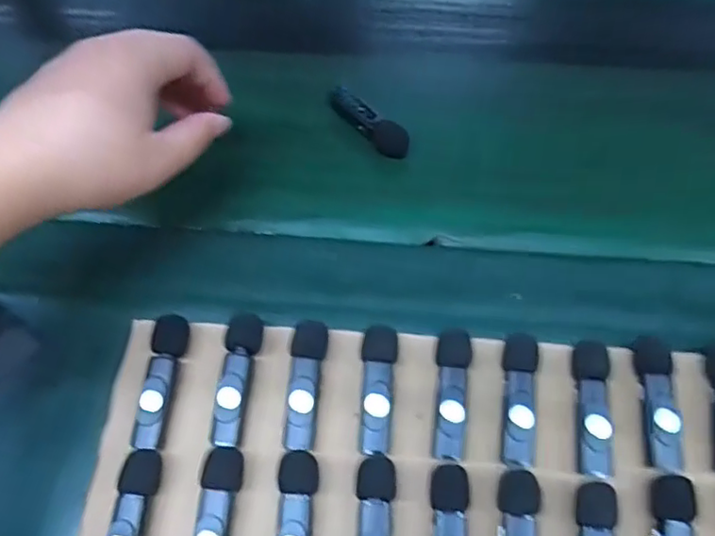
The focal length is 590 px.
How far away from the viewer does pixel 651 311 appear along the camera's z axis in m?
0.33

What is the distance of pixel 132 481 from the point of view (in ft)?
0.91

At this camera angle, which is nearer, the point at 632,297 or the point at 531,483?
the point at 531,483

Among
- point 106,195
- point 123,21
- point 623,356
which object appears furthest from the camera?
point 123,21

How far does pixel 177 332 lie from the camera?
31.2 centimetres

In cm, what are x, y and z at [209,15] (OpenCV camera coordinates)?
(-20.5, -35.1, 82.4)

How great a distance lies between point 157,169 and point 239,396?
0.389ft

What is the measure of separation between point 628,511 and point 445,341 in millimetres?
117

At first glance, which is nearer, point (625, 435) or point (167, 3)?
point (625, 435)

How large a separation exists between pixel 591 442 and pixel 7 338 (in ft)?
0.91

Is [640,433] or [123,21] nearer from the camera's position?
[640,433]

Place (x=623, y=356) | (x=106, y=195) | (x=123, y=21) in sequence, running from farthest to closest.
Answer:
(x=123, y=21) > (x=623, y=356) > (x=106, y=195)

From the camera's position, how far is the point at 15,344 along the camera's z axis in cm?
27.6

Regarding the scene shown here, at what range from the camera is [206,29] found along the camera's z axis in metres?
0.84

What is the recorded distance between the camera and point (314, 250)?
1.165ft

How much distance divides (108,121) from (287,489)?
0.609 feet

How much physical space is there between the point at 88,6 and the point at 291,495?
28.31 inches

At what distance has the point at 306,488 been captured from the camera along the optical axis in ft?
0.91

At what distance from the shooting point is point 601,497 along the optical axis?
272mm

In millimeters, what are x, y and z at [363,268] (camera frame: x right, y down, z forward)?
(4, 0, 348)

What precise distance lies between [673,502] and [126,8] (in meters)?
0.81

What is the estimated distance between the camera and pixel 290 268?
346mm

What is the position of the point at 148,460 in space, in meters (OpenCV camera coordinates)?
(-0.100, 0.092, 0.284)
